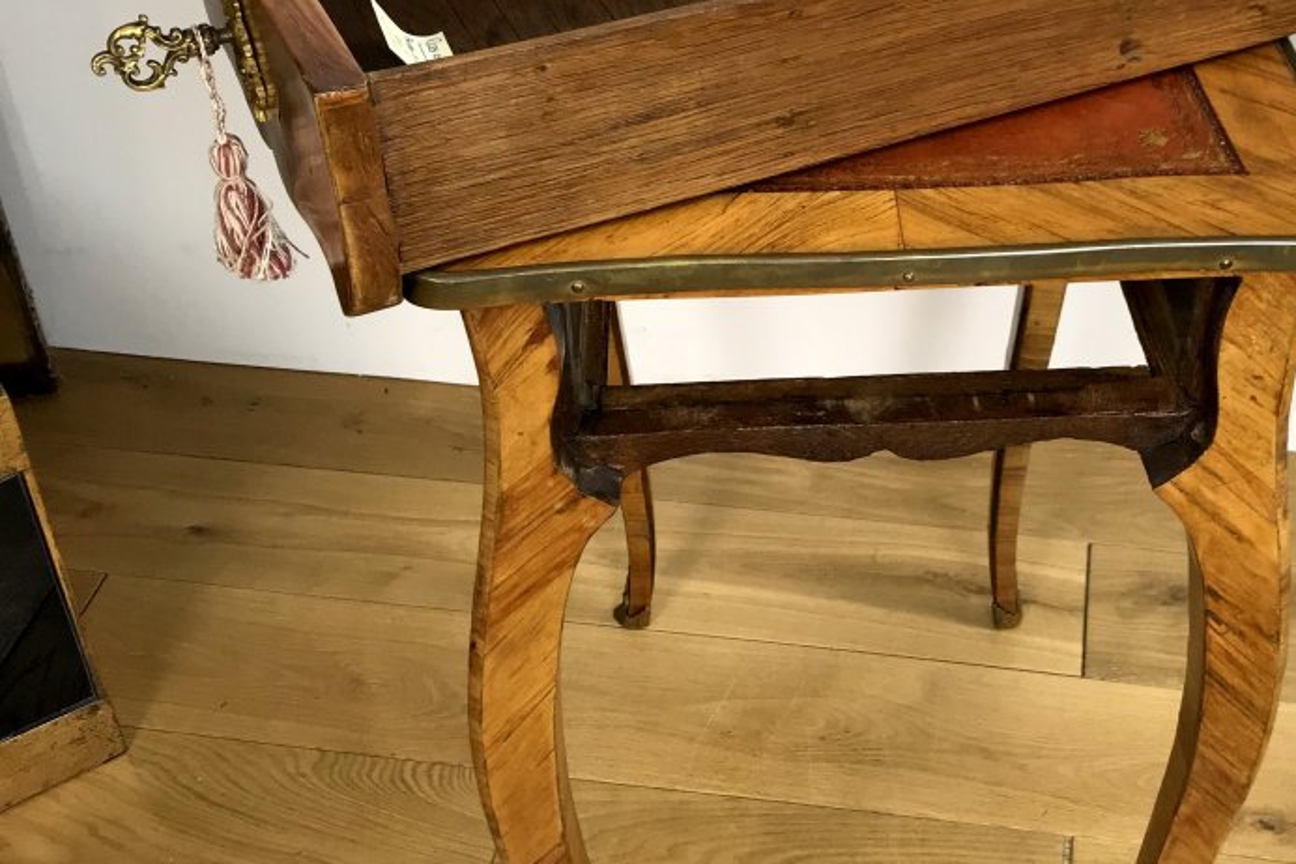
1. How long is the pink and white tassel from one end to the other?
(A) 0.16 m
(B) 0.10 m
(B)
